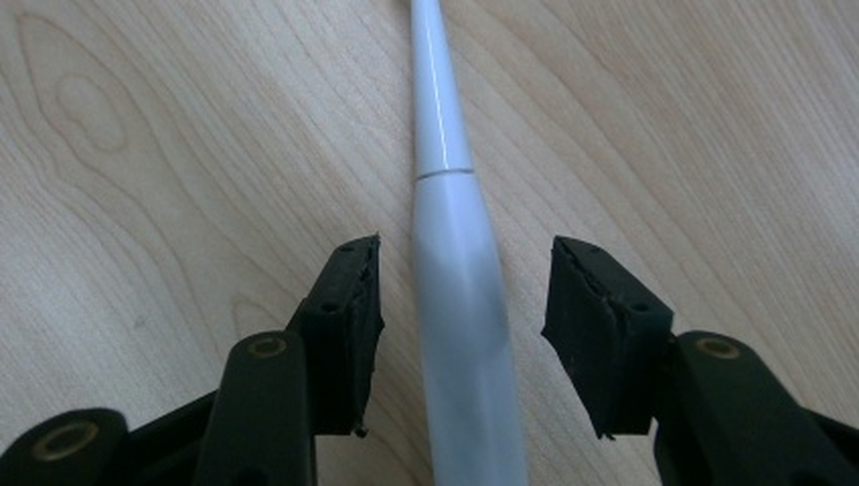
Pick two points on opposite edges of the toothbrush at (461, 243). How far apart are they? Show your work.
True size ≈ 1.8 cm
Opposite edges: (413, 249), (494, 240)
Apparent size = sqrt((494 - 413)^2 + (249 - 240)^2) = 81 px
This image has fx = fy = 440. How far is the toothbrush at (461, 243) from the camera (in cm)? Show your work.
Depth = focal length * true size / apparent size = 440 * 1.8 / 81 = 9.8 cm
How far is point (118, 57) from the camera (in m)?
0.123
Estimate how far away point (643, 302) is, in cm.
6.8
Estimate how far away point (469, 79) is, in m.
0.132
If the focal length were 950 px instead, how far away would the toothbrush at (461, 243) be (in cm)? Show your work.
Depth = focal length * true size / apparent size = 950 * 1.8 / 81 = 21.1 cm
